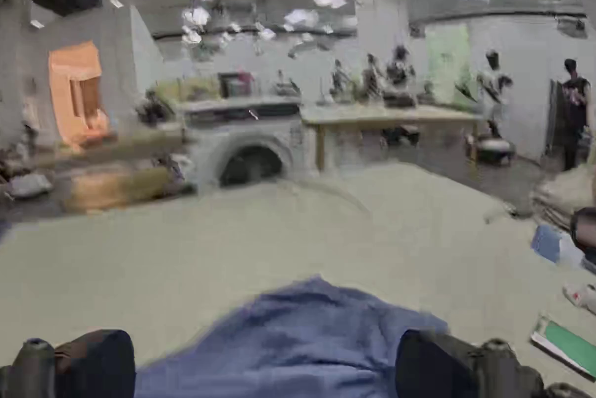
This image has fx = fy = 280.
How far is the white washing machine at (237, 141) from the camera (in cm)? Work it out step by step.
True span ≈ 58.7 cm
Edge pixels: (188, 147), (305, 133)
Apparent span = sqrt((305 - 188)^2 + (147 - 133)^2) = 118 px
Distance = focal length * true span / apparent span = 280 * 58.7 / 118 = 139.3 cm
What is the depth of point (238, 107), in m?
1.27
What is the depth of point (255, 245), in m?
0.63
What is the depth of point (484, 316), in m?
0.35
